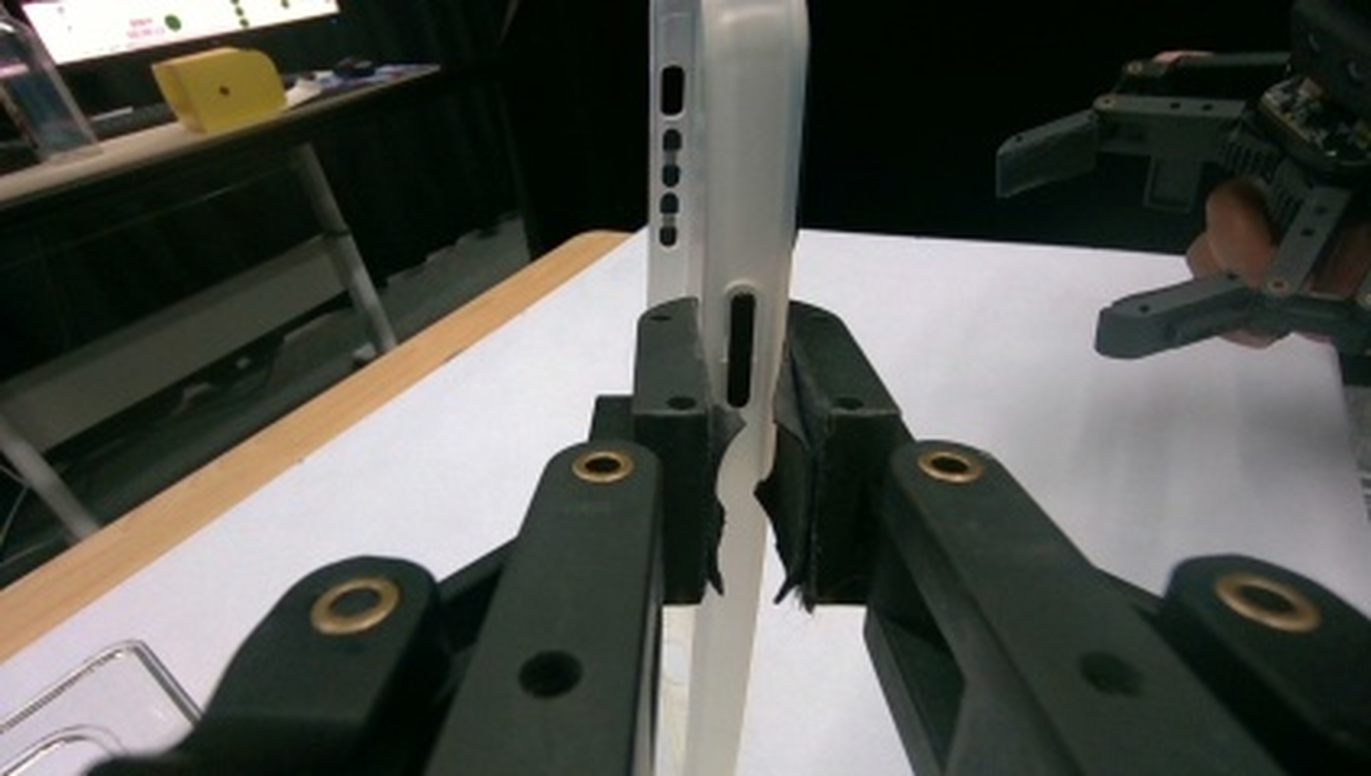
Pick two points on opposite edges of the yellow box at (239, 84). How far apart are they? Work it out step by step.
True size ~ 18.0 cm
Edges: (167, 102), (280, 75)
Apparent size = sqrt((280 - 167)**2 + (102 - 75)**2) = 116 px
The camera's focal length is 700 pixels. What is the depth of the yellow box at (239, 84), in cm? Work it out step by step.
Depth = focal length * true size / apparent size = 700 * 18.0 / 116 = 108.6 cm
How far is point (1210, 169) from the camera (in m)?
0.29
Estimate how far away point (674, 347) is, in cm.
9.6
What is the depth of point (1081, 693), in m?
0.05
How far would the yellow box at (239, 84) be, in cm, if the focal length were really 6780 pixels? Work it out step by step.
Depth = focal length * true size / apparent size = 6780 * 18.0 / 116 = 1052.1 cm
